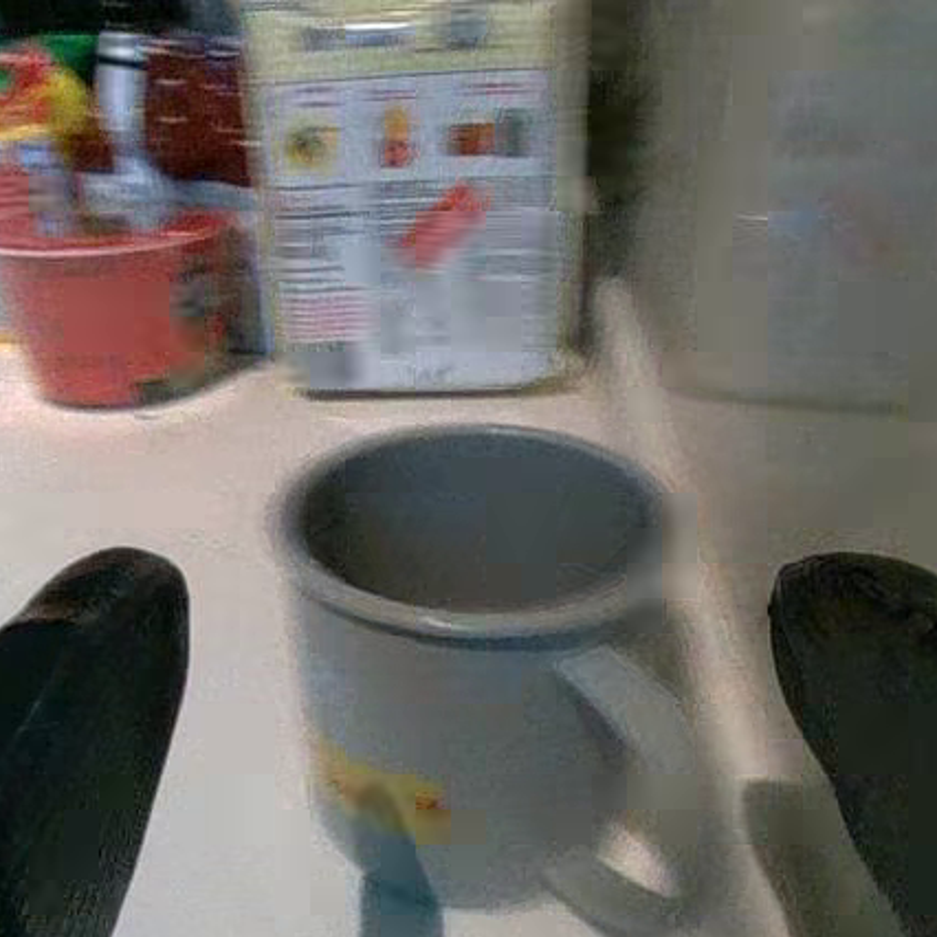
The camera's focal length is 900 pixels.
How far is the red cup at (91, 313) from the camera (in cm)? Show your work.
Actual size ~ 9.9 cm
Opposite edges: (11, 320), (223, 304)
Apparent size = sqrt((223 - 11)**2 + (320 - 304)**2) = 213 px
Distance from the camera = focal length * actual size / apparent size = 900 * 9.9 / 213 = 41.8 cm
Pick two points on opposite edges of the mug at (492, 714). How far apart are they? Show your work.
Actual size ~ 10.2 cm
Opposite edges: (460, 427), (513, 901)
Apparent size = sqrt((513 - 460)**2 + (901 - 427)**2) = 477 px
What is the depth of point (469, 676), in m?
0.15
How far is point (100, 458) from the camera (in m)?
0.39
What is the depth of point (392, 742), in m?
0.16
